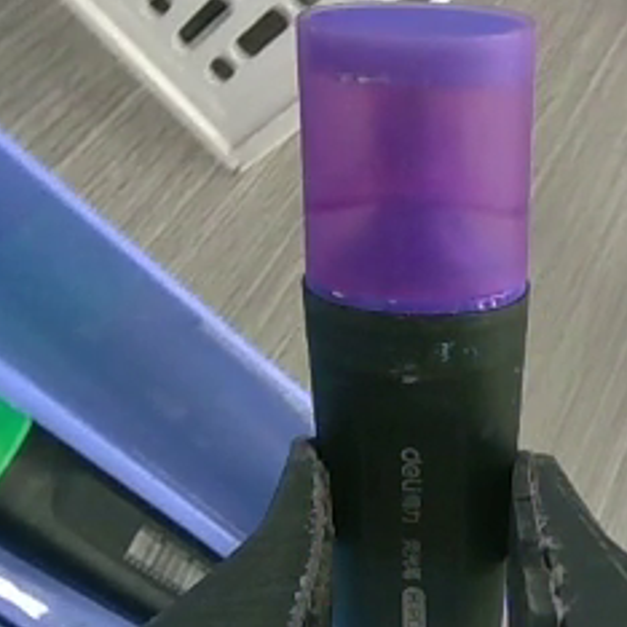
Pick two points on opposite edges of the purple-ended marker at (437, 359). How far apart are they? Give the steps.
Physical size ~ 2.6 cm
Edges: (312, 359), (523, 359)
Size in the image = 523 - 312 = 211 px
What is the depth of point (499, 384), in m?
0.130
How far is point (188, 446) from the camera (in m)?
0.257
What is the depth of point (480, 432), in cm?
13.2
